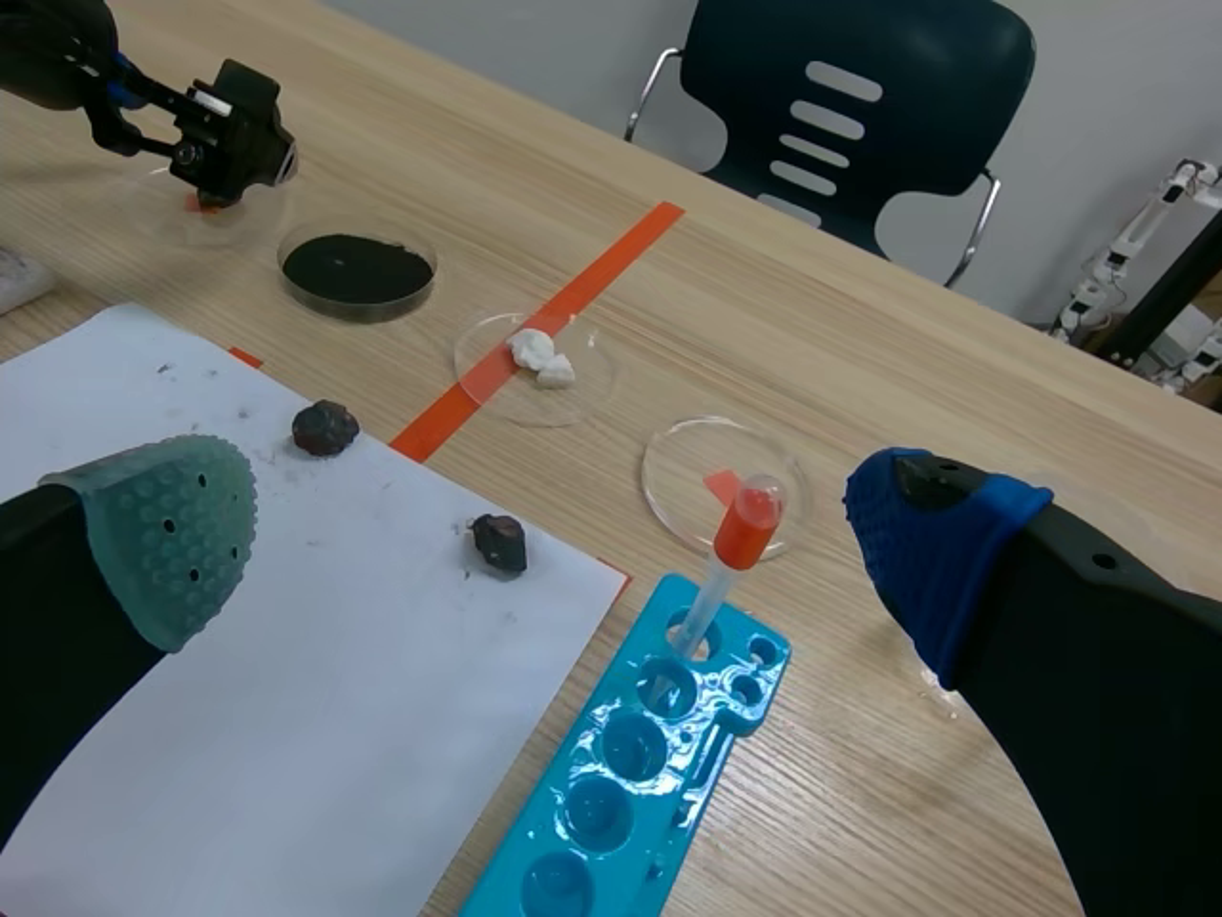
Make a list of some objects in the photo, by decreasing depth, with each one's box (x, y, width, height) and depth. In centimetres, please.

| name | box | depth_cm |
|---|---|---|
| dark plastic chair | [624, 0, 411, 287] | 102.1 |
| clear petri dish | [113, 168, 175, 80] | 44.4 |
| petri dish with black powder | [279, 216, 158, 107] | 43.9 |
| white chunk | [508, 329, 46, 44] | 41.0 |
| clear petri dish | [454, 313, 165, 115] | 40.9 |
| white chunk | [537, 353, 38, 37] | 40.7 |
| clear petri dish | [642, 416, 169, 144] | 39.3 |
| white chunk | [0, 248, 55, 67] | 36.6 |
| black rock | [292, 399, 67, 58] | 34.0 |
| black rock | [472, 514, 55, 59] | 31.9 |
| white paper sheet | [0, 306, 624, 611] | 26.8 |
| blue test tube rack | [460, 575, 330, 342] | 24.6 |

